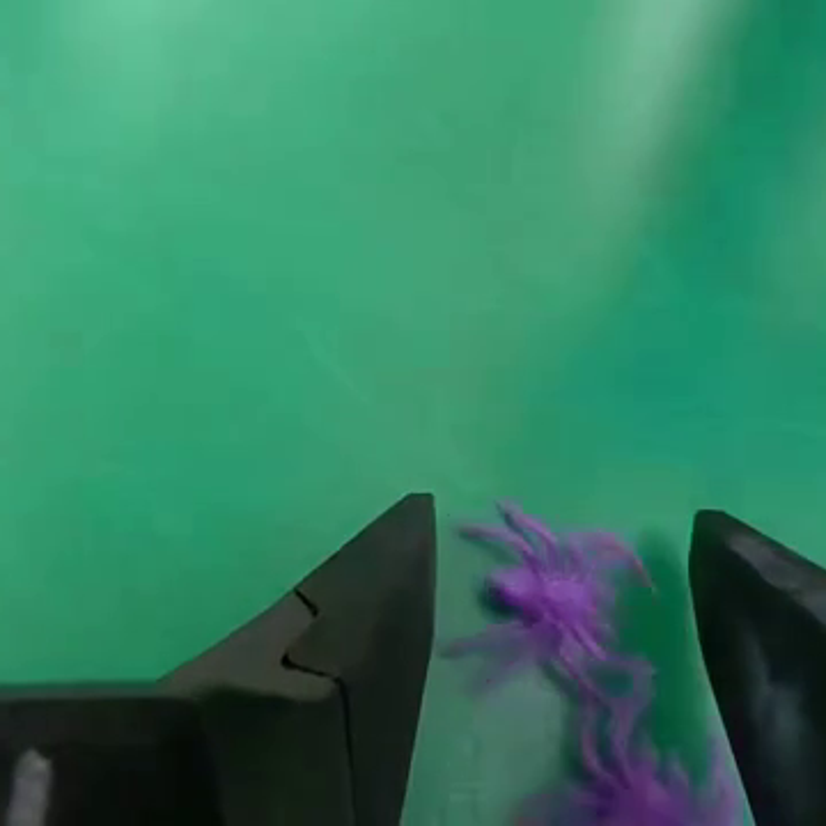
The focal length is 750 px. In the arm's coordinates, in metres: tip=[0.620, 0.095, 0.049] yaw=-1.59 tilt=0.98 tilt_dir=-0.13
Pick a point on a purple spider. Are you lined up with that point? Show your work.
Purple spider: at (554, 602)
Going straight down, the gripper lands at: (541, 575)
Gap right in the image ≈ 0.002 m
Gap up in the image ≈ -0.004 m
Image right, in the arm's axes = (cos(yaw), sin(yaw)) = (cos(-1.59), sin(-1.59)) = (-0.019, -1.000)
Image up, in the arm's axes = (-sin(yaw), cos(yaw)) = (1.000, -0.019)
Move = gap right × image right + gap up × image up = 0.002 × (-0.019, -1.000) + (-0.004) × (1.000, -0.019) = (-0.004, -0.002) m
Goal = tip + move = (0.620, 0.095) + (-0.004, -0.002) = (0.616, 0.093) m
Distance to move = √((-0.004)² + (-0.002)²) = 0.004 m
Lined up (within 0.02 m)? 0.004 < 0.02, so yes
